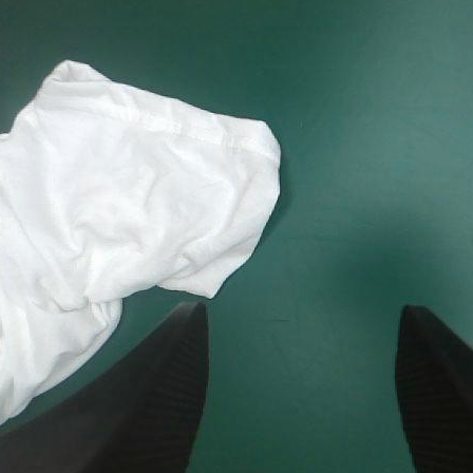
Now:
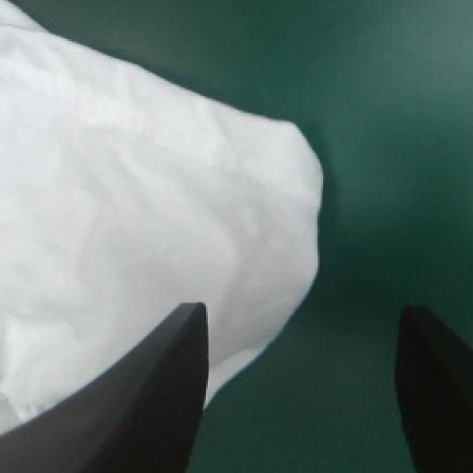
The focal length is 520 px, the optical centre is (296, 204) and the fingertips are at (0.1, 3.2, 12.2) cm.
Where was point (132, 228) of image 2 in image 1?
[176, 181]
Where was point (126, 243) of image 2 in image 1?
[173, 189]
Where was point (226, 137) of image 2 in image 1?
[228, 131]
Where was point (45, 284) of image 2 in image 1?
[124, 215]
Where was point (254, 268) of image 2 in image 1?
[245, 195]
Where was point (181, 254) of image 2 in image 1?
[204, 192]
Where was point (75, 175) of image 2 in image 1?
[140, 157]
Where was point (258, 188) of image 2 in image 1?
[246, 154]
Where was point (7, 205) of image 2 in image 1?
[98, 177]
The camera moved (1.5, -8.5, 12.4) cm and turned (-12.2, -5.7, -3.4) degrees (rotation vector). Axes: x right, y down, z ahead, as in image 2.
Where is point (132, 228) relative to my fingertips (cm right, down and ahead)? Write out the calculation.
In image 1: (176, 181)
Lens distortion: small
With the camera's turn undone = (176, 181) rotated by (12.2, 5.7, 3.4) degrees = (231, 63)
Shift in y = 63 - 228 = -165 px
Pixels from centre = 63 - 204 = -141 px
Depth = (focal length * move down - pixels from centre * move ahead) / shift = (520 * (-8.5) - (-141) * 12.4) / (-165) = (-4420 - (-1748.4)) / (-165) = -2671.6 / (-165) = 16.2 cm
Right of the camera = (x - centre x) * depth / focal length = (132 - 296) * 16.2 / 520 = -5.1 cm
Down from the camera = (y - centre y) * depth / focal length = (228 - 204) * 16.2 / 520 = 0.7 cm
From the fingertips = (right, down, depth) - fingertips = (-5.1, 0.7, 16.2) - (0.1, 3.2, 12.2) = (-5.2, -2.5, 4.0) cm
Between the fingers? no
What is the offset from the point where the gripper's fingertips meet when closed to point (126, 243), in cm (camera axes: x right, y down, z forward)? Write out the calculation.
In image 1: (173, 189)
Lens distortion: small
With the camera's turn undone = (173, 189) rotated by (12.2, 5.7, 3.4) degrees = (228, 71)
Shift in y = 71 - 243 = -172 px
Pixels from centre = 71 - 204 = -133 px
Depth = (focal length * move down - pixels from centre * move ahead) / shift = (520 * (-8.5) - (-133) * 12.4) / (-172) = (-4420 - (-1649.2)) / (-172) = -2770.8 / (-172) = 16.1 cm
Right of the camera = (x - centre x) * depth / focal length = (126 - 296) * 16.1 / 520 = -5.3 cm
Down from the camera = (y - centre y) * depth / focal length = (243 - 204) * 16.1 / 520 = 1.2 cm
From the fingertips = (right, down, depth) - fingertips = (-5.3, 1.2, 16.1) - (0.1, 3.2, 12.2) = (-5.4, -2.0, 3.9) cm
Between the fingers? no
